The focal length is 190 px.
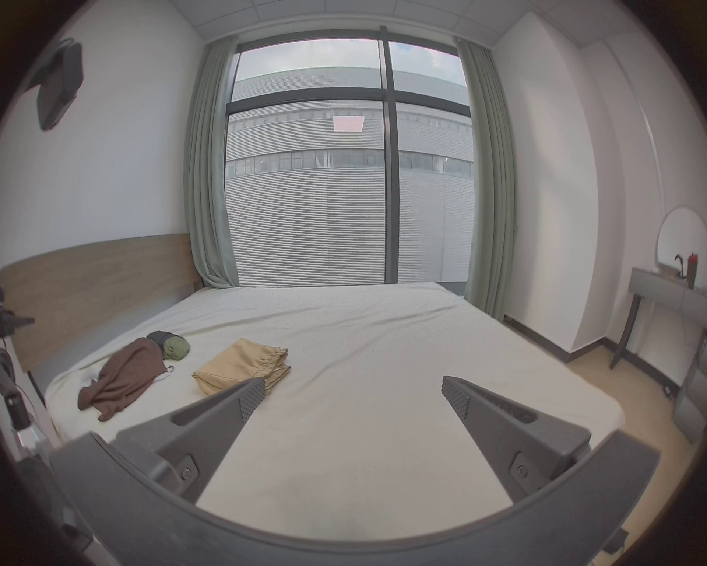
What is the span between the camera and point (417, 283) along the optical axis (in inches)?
57.93

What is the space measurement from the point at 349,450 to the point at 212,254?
1.579 meters

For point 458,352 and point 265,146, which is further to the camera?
point 265,146

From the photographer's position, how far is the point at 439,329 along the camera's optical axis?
75.7 centimetres

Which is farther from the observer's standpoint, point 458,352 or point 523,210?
point 523,210

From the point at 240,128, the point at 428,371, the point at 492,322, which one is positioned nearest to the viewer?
the point at 428,371

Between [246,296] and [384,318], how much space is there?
937 mm

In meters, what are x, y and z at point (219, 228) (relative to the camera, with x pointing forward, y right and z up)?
(1.260, -1.031, 0.423)

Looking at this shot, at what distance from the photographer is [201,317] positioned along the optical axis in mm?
846

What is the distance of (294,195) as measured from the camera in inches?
55.77

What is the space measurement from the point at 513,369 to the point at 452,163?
160.5 centimetres

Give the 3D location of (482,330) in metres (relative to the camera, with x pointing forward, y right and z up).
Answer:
(0.725, 0.570, -0.206)

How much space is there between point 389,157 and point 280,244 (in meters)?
1.119

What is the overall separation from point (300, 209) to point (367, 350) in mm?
1247

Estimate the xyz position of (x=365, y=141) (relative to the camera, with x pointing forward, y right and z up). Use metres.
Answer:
(1.364, 0.105, 1.180)

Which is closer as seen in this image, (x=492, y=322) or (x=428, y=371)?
(x=428, y=371)

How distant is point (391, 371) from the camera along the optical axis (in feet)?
1.755

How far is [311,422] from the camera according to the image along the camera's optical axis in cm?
36.5

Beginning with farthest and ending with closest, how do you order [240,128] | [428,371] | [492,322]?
[240,128], [492,322], [428,371]

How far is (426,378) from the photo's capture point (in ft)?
1.612

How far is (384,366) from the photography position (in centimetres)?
55.4

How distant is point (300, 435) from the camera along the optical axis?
1.083 feet

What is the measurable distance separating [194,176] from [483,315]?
7.024 feet
